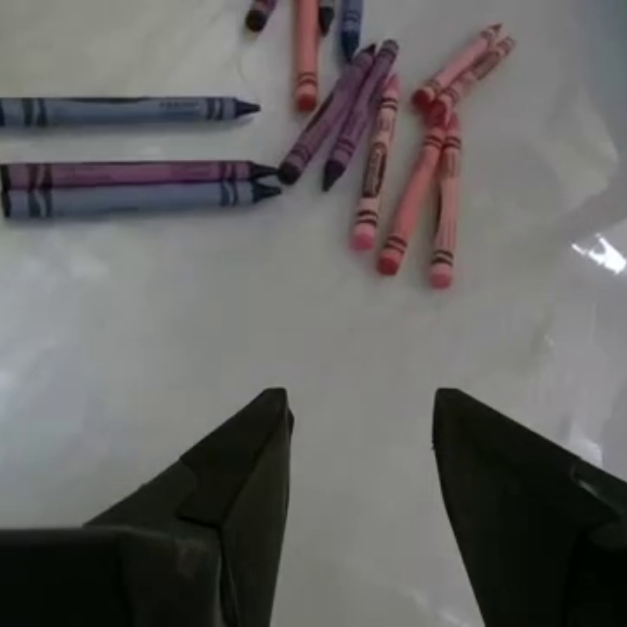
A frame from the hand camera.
What's the depth of the blue crayon seen at (13,112) in this frame? Tell me briefly.
Answer:
About 17.5 centimetres.
Operator check: the pale pink crayon seen at (418,183) left or right of TCP? Tell me briefly.
Answer:
Right, judging by the image.
From the wrist camera, does the blue crayon seen at (13,112) show up left or right of the gripper? Tell me briefly.
Answer:
Left, judging by the image.
Compute the x-y correction (end-effector frame, no approach) needed to point the gripper at the purple crayon seen at (333,110). Answer in a sentence.
Answer:
That's 0.1 centimetres left and 5.7 centimetres up.
Tool tip moves 36 centimetres along its heading. Still short of the purple crayon seen at (333,110) afterwards? Write 1 for yes and 0 for no.
Answer:
0
